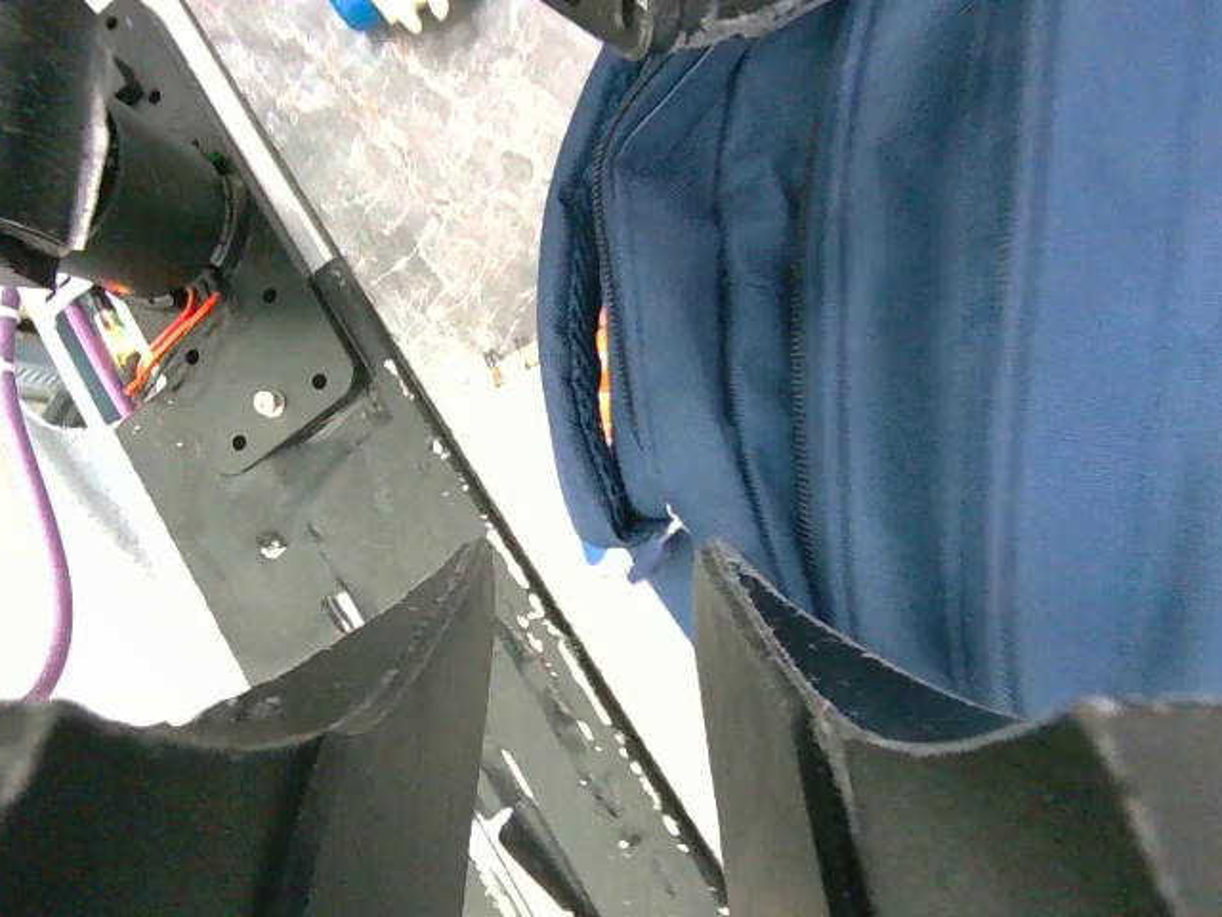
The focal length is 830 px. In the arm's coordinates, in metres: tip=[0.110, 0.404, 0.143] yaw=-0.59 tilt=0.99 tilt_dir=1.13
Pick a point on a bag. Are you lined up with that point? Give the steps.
Bag: at (969, 272)
Spot straight below the gripper: (688, 544)
Error right in the picture ≈ 0.071 m
Error up in the picture ≈ 0.057 m
Picture right, in the arm's axes = (cos(yaw), sin(yaw)) = (cos(-0.59), sin(-0.59)) = (0.831, -0.556)
Picture up, in the arm's axes = (-sin(yaw), cos(yaw)) = (0.556, 0.831)
Move = error right · picture right + error up · picture up = 0.071 · (0.831, -0.556) + 0.057 · (0.556, 0.831) = (0.091, 0.008) m
Goal = tip + move = (0.110, 0.404) + (0.091, 0.008) = (0.201, 0.412) m
Distance to move = √(0.091² + 0.008²) = 0.091 m
Lined up (within 0.02 m)? 0.091 ≥ 0.02, so no
